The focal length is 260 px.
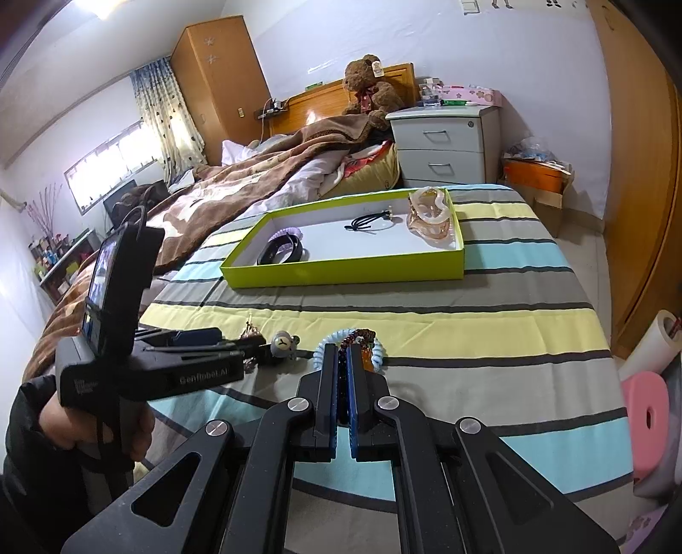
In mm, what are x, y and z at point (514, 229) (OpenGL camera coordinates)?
(212, 69, -262)

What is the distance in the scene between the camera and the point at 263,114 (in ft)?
5.981

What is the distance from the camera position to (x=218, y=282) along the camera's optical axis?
1.131ft

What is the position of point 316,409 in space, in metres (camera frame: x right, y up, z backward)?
(-0.008, -0.040, -0.079)

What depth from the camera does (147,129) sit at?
1.800 meters

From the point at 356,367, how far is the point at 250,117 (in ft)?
8.057

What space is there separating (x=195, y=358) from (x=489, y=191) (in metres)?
0.429

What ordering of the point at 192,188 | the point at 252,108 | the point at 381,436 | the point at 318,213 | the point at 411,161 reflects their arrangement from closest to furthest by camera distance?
1. the point at 381,436
2. the point at 318,213
3. the point at 411,161
4. the point at 192,188
5. the point at 252,108

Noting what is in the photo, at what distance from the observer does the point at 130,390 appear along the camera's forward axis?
0.331 feet

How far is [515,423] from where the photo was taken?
0.394 feet

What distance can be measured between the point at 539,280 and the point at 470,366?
11.9 cm

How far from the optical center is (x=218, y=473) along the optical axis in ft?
0.166

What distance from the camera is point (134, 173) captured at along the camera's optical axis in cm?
189.1

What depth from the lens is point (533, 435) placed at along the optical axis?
109 millimetres

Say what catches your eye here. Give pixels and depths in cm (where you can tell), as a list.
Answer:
- blue coil (330,339)
- green box (341,272): 25.7 cm
- white nightstand (443,144): 85.2 cm
- beaded bracelet (361,339)
- wooden wardrobe (639,191)
- brown blanket (256,171)

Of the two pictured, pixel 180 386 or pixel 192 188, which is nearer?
pixel 180 386

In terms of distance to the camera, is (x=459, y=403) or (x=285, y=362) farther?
(x=285, y=362)

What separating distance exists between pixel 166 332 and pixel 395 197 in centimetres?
32.0
